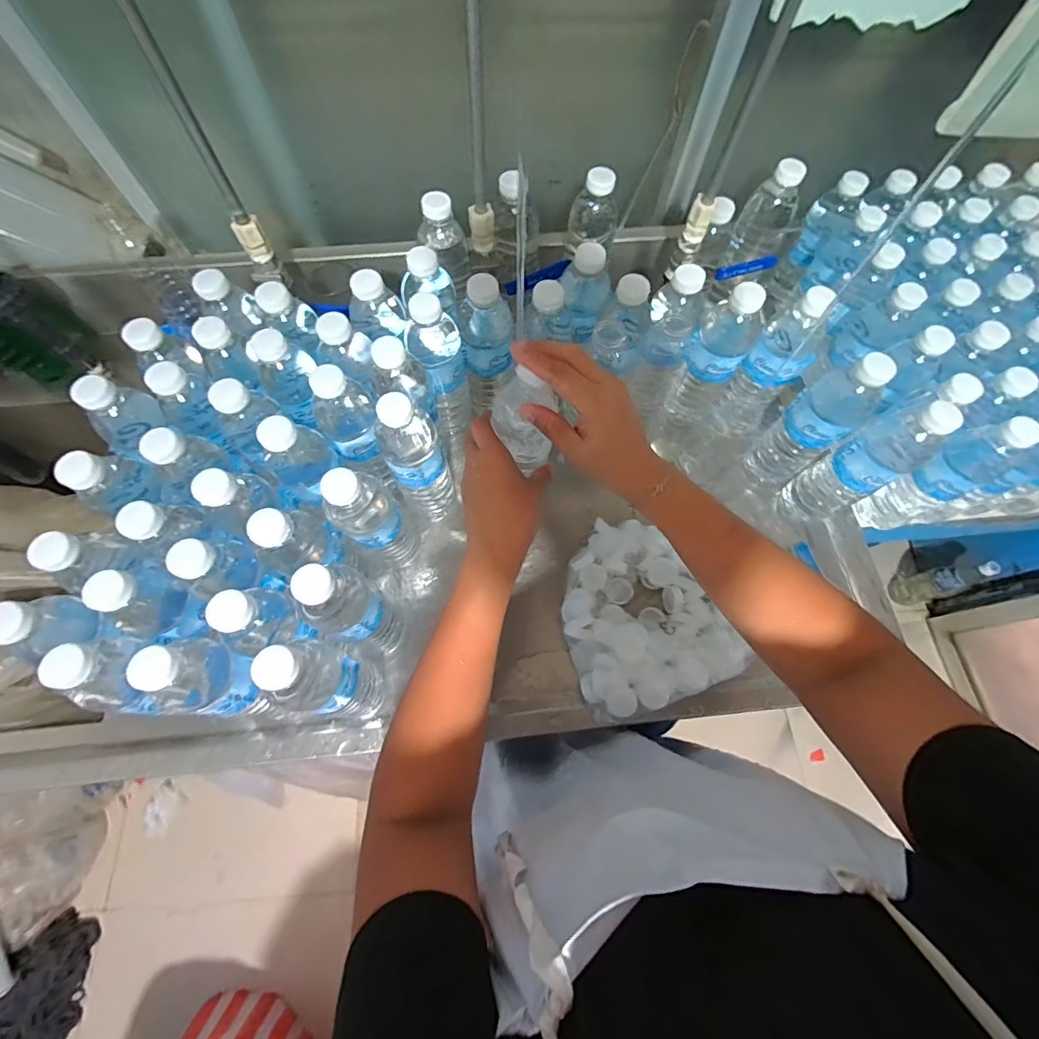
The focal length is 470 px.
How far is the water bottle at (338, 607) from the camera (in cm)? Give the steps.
Opposite edges: (289, 591), (401, 619)
Actual size ≈ 11.2 cm
Size in pixels = √((401 - 289)² + (619 - 591)²) = 115 px
Depth = focal length · actual size / size in pixels = 470 · 11.2 / 115 = 45.8 cm
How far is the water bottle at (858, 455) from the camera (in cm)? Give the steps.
Opposite edges: (776, 513), (956, 404)
Actual size ≈ 23.0 cm
Size in pixels = √((956 - 776)² + (513 - 404)²) = 210 px
Depth = focal length · actual size / size in pixels = 470 · 23.0 / 210 = 51.5 cm
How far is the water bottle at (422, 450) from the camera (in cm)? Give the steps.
Opposite edges: (391, 392), (441, 523)
Actual size ≈ 15.3 cm
Size in pixels = √((441 - 391)² + (523 - 392)²) = 140 px
Depth = focal length · actual size / size in pixels = 470 · 15.3 / 140 = 51.4 cm
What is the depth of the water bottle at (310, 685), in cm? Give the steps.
Opposite edges: (250, 676), (385, 685)
Actual size ≈ 12.4 cm
Size in pixels = √((385 - 250)² + (685 - 676)²) = 135 px
Depth = focal length · actual size / size in pixels = 470 · 12.4 / 135 = 43.2 cm
